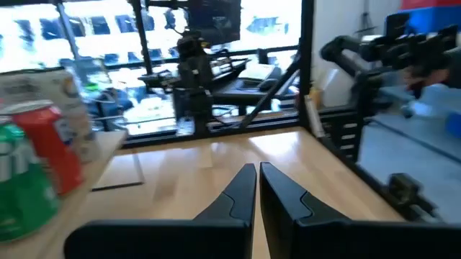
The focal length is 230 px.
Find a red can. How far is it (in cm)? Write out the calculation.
Position in the image: (37, 116)
Edges: (23, 103), (81, 183)
Size in pixels = √((81 - 23)² + (183 - 103)²) = 99 px
True size ≈ 12.3 cm
Distance from the camera = focal length · true size / size in pixels = 230 · 12.3 / 99 = 28.6 cm
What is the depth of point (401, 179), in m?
0.426
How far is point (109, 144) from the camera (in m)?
0.464
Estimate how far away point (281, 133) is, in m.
0.793
